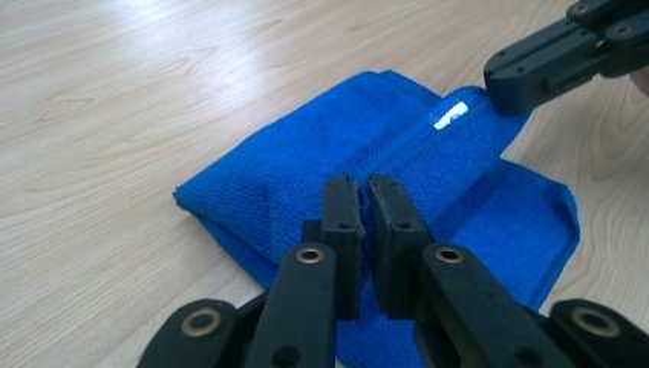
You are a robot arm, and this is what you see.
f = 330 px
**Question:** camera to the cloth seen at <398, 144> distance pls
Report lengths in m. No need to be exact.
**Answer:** The camera is 0.14 meters from the cloth seen at <398, 144>.

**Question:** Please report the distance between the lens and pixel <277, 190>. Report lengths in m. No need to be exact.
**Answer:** Pixel <277, 190> sits about 0.14 meters away.

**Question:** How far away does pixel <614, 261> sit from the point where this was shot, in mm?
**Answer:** The camera is 179 millimeters from pixel <614, 261>.

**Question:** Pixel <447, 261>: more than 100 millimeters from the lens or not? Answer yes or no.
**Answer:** no

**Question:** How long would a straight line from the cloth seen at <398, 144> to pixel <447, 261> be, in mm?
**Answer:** Straight line: 83 millimeters.

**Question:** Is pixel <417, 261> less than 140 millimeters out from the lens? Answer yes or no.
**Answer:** yes

